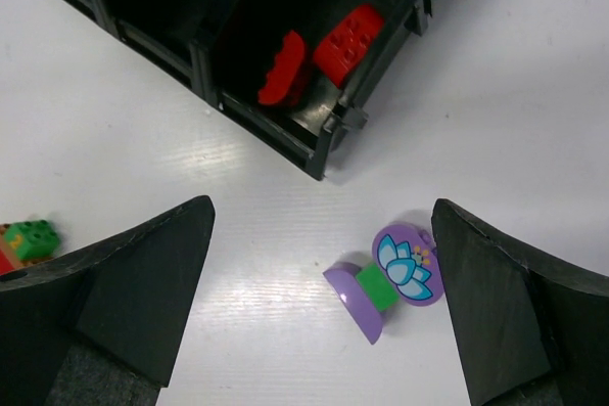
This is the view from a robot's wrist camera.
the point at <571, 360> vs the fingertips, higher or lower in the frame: lower
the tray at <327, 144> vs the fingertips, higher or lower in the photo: higher
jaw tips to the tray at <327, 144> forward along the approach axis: 4.0 in
